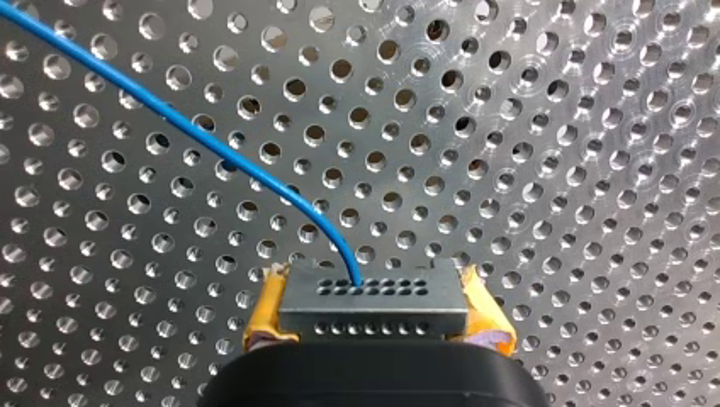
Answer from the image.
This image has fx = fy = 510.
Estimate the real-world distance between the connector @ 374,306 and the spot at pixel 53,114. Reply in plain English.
The distance separating the connector @ 374,306 and the spot at pixel 53,114 is roughly 0.166 metres.
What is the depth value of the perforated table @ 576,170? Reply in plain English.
The perforated table @ 576,170 sits 0.235 metres from the camera.
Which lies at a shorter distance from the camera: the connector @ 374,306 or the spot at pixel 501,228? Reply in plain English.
For the connector @ 374,306 versus the spot at pixel 501,228, closer to the camera is the connector @ 374,306.
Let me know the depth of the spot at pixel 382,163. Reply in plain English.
The camera is separated from the spot at pixel 382,163 by 0.223 metres.
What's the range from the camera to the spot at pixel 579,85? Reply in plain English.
In camera coordinates, the spot at pixel 579,85 has a depth of 0.213 metres.
